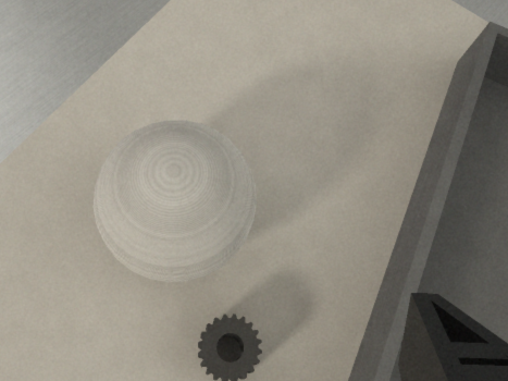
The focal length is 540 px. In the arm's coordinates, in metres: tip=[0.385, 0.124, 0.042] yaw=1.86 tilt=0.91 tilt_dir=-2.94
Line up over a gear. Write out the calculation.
Gear: pixel (233, 332)
Spot straight below the gripper: (191, 357)
Offset right in the image ≈ 0.014 m
Offset up in the image ≈ 0.007 m
Image right, in the arm's axes = (cos(yaw), sin(yaw)) = (cos(1.86), sin(1.86)) = (-0.285, 0.958)
Image up, in the arm's axes = (-sin(yaw), cos(yaw)) = (-0.958, -0.285)
Move = offset right × image right + offset up × image up = 0.014 × (-0.285, 0.958) + 0.007 × (-0.958, -0.285) = (-0.011, 0.011) m
New position = tip + move = (0.385, 0.124) + (-0.011, 0.011) = (0.374, 0.135) m
Distance to move = √((-0.011)² + 0.011²) = 0.016 m
Lined up already (within 0.02 m)? 0.016 < 0.02, so yes
